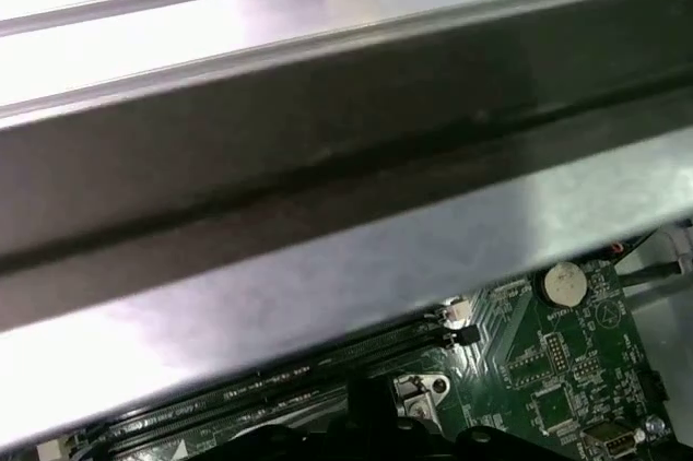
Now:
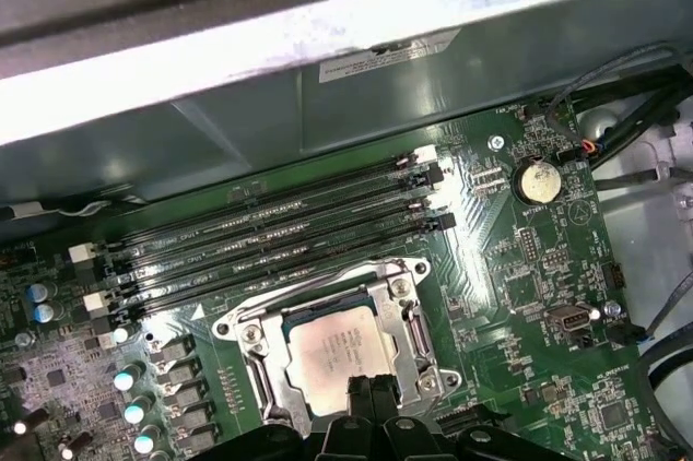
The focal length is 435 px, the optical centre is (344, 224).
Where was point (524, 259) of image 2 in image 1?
[552, 370]
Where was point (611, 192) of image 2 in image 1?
[634, 288]
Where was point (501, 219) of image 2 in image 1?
[524, 324]
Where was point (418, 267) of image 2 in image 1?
[436, 384]
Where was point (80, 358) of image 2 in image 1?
out of view
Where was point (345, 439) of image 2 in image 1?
on the gripper
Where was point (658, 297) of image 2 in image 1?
out of view
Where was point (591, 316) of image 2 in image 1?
[637, 438]
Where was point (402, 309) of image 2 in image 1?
hidden
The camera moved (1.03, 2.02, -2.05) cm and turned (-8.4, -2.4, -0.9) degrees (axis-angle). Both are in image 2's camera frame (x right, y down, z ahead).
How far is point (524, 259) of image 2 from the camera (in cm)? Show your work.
In image 1: (552, 370)
Lens distortion: small
With the camera's turn undone = (552, 370) rotated by (8.4, 2.4, 0.9) degrees = (565, 307)
Disparity in y = 307 - 259 = 48 px
Pixels from centre = 307 - 224 = 83 px
Depth = (focal length · move down - pixels from centre · move ahead) / disparity = (435 · 2.02 - 83 · (-2.05)) / 48 = (878.7 - (-170.15)) / 48 = 1048.85 / 48 = 21.9 cm
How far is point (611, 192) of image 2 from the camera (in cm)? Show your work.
In image 1: (634, 288)
Lens distortion: small
With the camera's turn undone = (634, 288) rotated by (8.4, 2.4, 0.9) degrees = (657, 229)
Disparity in x = 657 - 611 = 46 px
Pixels from centre = 657 - 344 = 313 px
Depth = (focal length · move right - pixels from centre · move ahead) / disparity = (435 · 1.03 - 313 · (-2.05)) / 46 = (448.05 - (-641.65)) / 46 = 1089.7 / 46 = 23.7 cm
